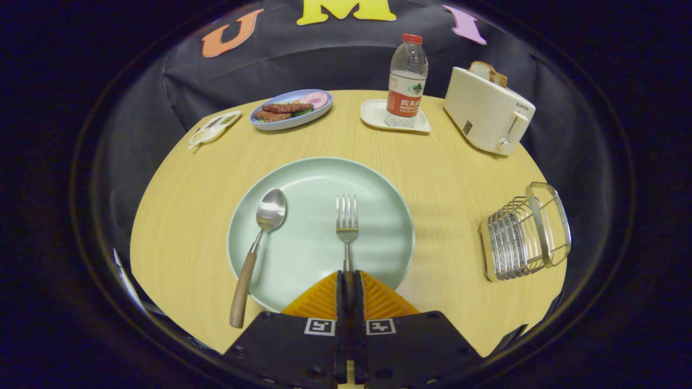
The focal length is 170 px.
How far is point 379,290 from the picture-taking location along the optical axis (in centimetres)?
10.7

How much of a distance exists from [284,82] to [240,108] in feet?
0.651

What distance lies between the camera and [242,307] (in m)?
0.098

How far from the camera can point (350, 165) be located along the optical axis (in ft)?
0.723

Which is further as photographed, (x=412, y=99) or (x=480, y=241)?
(x=412, y=99)

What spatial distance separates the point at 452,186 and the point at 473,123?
0.556 feet

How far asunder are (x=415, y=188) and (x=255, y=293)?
9.75 inches

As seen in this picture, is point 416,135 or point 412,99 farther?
point 416,135

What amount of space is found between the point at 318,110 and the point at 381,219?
0.914 ft

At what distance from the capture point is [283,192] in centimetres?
22.0

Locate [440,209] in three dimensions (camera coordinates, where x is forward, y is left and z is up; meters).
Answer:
(0.211, -0.120, -0.019)

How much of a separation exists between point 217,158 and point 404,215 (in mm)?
383

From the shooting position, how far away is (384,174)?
0.809ft

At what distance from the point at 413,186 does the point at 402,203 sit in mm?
63

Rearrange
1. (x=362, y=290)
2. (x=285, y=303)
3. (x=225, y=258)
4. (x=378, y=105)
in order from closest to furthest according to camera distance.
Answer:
(x=362, y=290) → (x=285, y=303) → (x=225, y=258) → (x=378, y=105)

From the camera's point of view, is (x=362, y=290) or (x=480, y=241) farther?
(x=480, y=241)

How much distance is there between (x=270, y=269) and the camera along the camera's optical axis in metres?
0.162

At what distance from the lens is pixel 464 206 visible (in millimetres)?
213

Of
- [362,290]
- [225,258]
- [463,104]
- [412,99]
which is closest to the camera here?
[362,290]

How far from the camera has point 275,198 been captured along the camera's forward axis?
0.207 metres

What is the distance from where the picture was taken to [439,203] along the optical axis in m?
0.217

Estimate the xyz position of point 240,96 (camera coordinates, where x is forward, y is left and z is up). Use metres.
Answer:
(0.501, 0.472, 0.496)

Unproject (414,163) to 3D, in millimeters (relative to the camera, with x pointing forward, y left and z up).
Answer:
(260, -102, 61)
